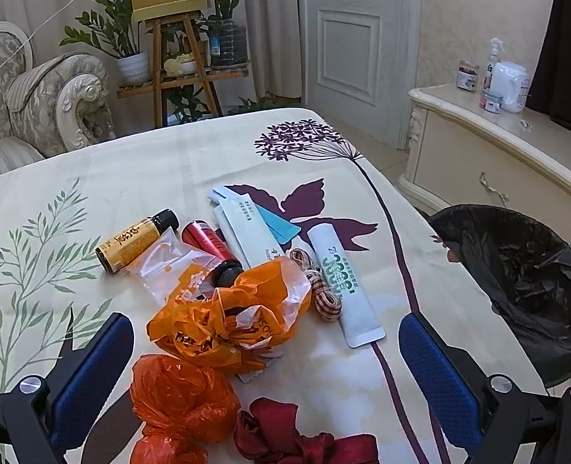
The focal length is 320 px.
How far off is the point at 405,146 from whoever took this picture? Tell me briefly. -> 167.4 centimetres from the camera.
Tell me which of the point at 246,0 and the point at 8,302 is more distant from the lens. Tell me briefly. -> The point at 246,0 lies farther out.
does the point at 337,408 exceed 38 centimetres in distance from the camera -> no
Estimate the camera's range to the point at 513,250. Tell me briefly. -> 40.0 centimetres.
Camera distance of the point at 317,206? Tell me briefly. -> Its depth is about 28.2 centimetres.
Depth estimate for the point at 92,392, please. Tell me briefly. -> That's 7.1 centimetres.
